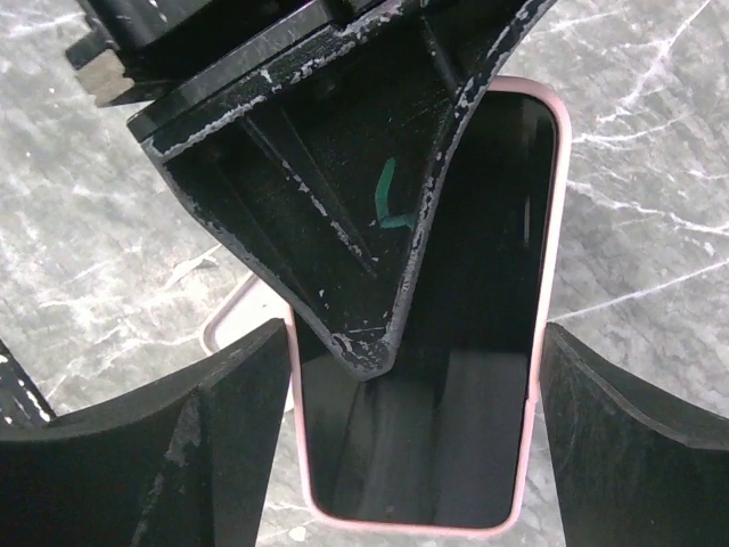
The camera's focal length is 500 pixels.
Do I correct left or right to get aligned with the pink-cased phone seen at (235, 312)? Left, as far as I can tell.
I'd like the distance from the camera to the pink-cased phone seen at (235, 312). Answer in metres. Close to 0.306 m.
